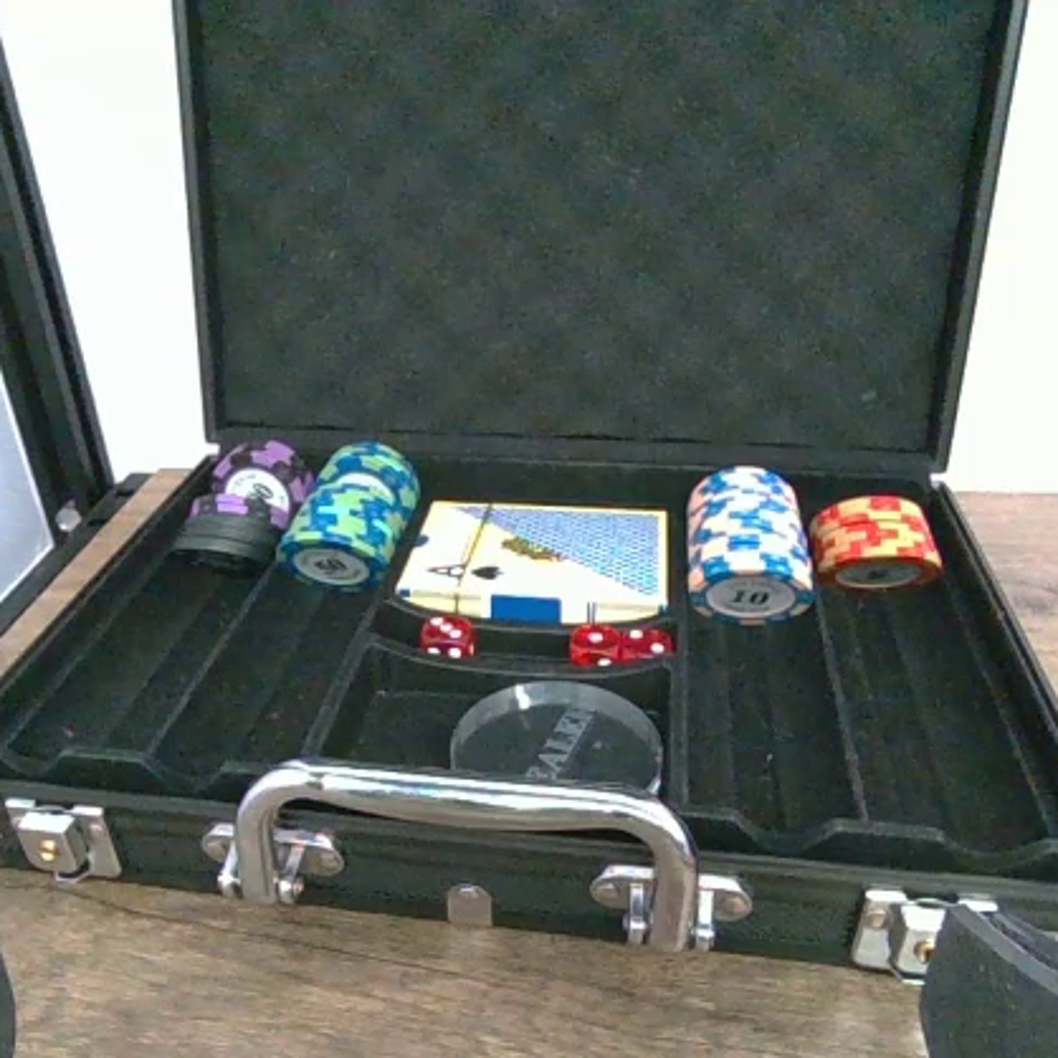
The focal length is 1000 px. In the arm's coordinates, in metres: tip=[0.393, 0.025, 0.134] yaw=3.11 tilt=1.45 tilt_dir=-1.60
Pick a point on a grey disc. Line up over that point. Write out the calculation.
Grey disc: at (547, 727)
Spot straight below the gripper: below the image
Error right in the image ≈ 0.023 m
Error up in the image ≈ 0.167 m
Image right, in the arm's axes = (cos(yaw), sin(yaw)) = (cos(3.11), sin(3.11)) = (-1.000, 0.032)
Image up, in the arm's axes = (-sin(yaw), cos(yaw)) = (-0.032, -1.000)
Move = error right * image right + error up * image up = 0.023 * (-1.000, 0.032) + 0.167 * (-0.032, -1.000) = (-0.028, -0.166) m
New position = tip + move = (0.393, 0.025) + (-0.028, -0.166) = (0.365, -0.141) m
Distance to move = sqrt((-0.028)^2 + (-0.166)^2) = 0.168 m
Lined up before the move (within 0.02 m)? 0.168 >= 0.02, so no
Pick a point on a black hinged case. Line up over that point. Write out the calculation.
Black hinged case: at (578, 251)
Spot straight below the gripper: below the image
Error right in the image ≈ 0.045 m
Error up in the image ≈ 0.331 m
Image right, in the arm's axes = (cos(yaw), sin(yaw)) = (cos(3.11), sin(3.11)) = (-1.000, 0.032)
Image up, in the arm's axes = (-sin(yaw), cos(yaw)) = (-0.032, -1.000)
Move = error right * image right + error up * image up = 0.045 * (-1.000, 0.032) + 0.331 * (-0.032, -1.000) = (-0.056, -0.330) m
New position = tip + move = (0.393, 0.025) + (-0.056, -0.330) = (0.337, -0.305) m
Distance to move = sqrt((-0.056)^2 + (-0.330)^2) = 0.335 m
Lined up before the move (within 0.02 m)? 0.335 >= 0.02, so no
